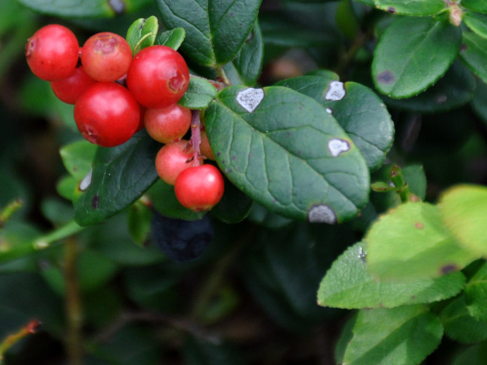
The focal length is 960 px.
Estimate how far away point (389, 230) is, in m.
0.111
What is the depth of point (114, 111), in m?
0.111
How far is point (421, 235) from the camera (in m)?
0.111
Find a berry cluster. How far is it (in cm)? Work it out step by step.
Pixel: (130, 103)
Opposite edges: (43, 27), (223, 185)
Size in the image = sqrt((223 - 43)^2 + (185 - 27)^2) = 240 px
Actual size: about 2.8 cm
Depth = focal length * actual size / size in the image = 960 * 2.8 / 240 = 11.2 cm
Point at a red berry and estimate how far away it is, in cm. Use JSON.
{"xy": [106, 114], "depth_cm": 11.1}
